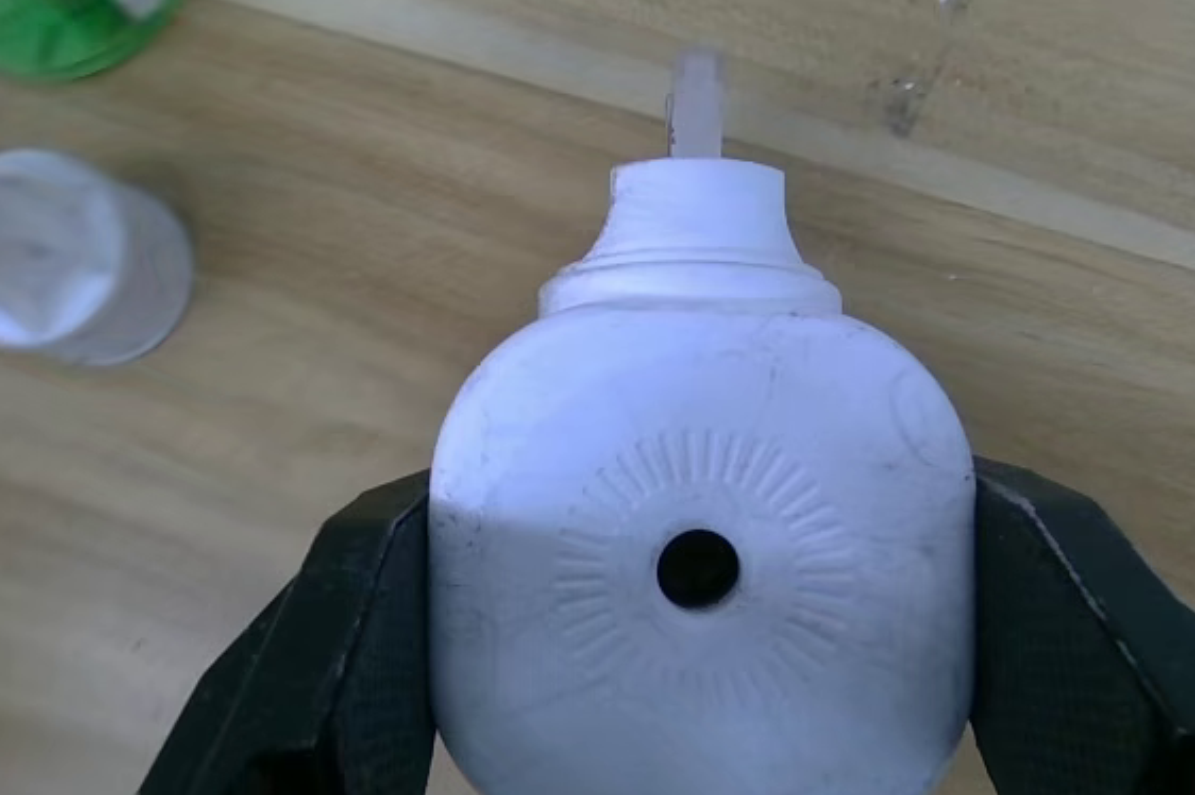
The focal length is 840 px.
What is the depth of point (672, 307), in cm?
8.5
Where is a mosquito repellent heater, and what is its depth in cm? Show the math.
Location: (704, 591)
Opposite edges: (434, 455), (970, 455)
Apparent size = 970 - 434 = 536 px
Physical size ~ 5.5 cm
Distance = focal length * physical size / apparent size = 840 * 5.5 / 536 = 8.6 cm
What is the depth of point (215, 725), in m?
0.061
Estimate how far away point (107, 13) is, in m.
0.131
